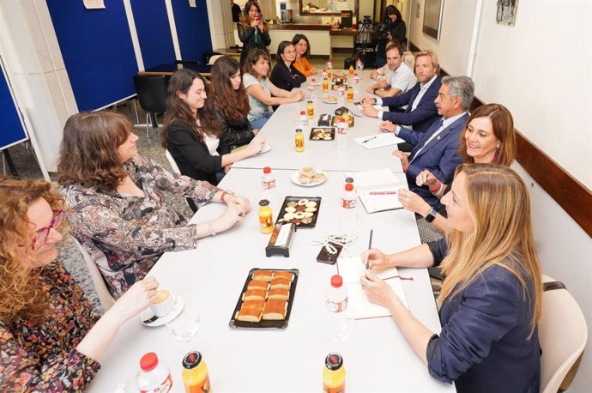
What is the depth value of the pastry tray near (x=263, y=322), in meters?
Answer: Roughly 1.20 m
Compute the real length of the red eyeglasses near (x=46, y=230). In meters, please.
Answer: Roughly 0.13 m
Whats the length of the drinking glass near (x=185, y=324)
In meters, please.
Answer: Roughly 0.11 m
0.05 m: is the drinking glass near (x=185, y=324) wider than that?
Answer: Yes
